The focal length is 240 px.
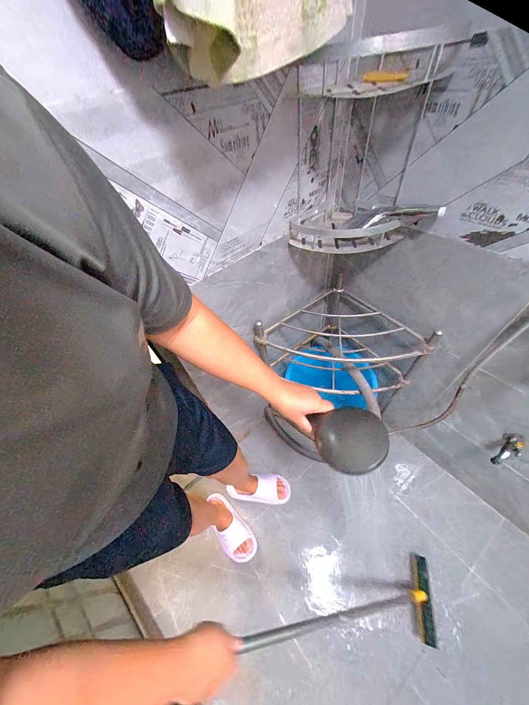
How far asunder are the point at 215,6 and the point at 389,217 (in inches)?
19.84

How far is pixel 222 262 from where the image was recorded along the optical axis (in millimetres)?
583

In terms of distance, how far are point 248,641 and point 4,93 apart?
27.56 inches

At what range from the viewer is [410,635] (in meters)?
0.780

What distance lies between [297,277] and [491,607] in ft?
4.160

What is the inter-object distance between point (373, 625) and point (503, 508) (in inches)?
24.66

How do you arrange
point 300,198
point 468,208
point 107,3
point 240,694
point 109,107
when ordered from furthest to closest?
point 240,694 > point 300,198 > point 468,208 > point 109,107 > point 107,3

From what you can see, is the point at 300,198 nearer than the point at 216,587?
Yes

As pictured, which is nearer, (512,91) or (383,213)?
(512,91)

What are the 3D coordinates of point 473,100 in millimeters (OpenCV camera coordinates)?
(365, -441, 427)

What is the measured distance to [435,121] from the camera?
48.1 cm

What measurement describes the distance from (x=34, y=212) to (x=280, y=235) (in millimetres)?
592

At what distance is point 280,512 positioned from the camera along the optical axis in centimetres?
102.6

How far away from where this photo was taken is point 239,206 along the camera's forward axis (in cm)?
53.3

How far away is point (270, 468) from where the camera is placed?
3.769ft

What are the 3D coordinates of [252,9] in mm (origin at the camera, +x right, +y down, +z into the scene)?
(-13, -377, 268)

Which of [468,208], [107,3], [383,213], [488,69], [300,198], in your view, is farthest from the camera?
[300,198]

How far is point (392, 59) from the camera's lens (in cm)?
41.2

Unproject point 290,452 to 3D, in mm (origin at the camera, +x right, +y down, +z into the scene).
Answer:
(122, 471, 1152)

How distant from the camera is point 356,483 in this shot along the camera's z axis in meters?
1.063

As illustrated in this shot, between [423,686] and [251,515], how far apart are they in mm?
695

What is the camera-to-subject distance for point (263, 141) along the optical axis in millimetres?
486

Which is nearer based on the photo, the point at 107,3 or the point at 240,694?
the point at 107,3
